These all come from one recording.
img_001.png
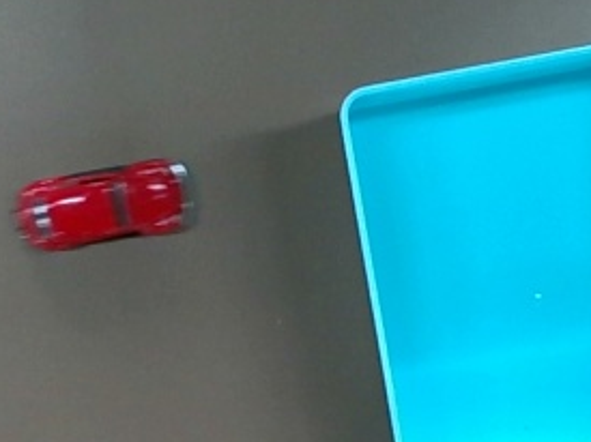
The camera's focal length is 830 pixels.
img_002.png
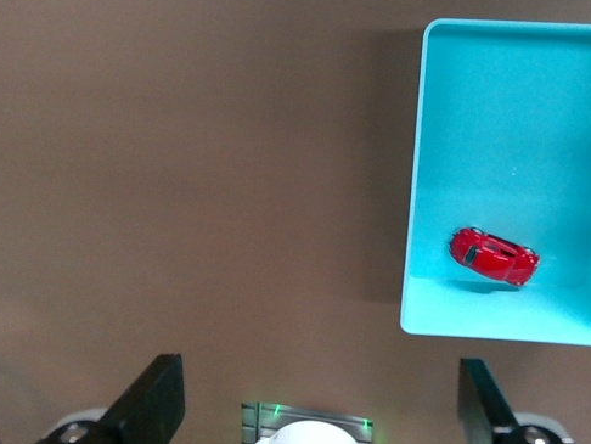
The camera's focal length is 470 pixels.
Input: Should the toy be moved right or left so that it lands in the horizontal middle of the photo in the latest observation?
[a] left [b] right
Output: [a] left
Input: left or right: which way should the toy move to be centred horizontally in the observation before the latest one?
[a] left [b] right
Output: [b] right
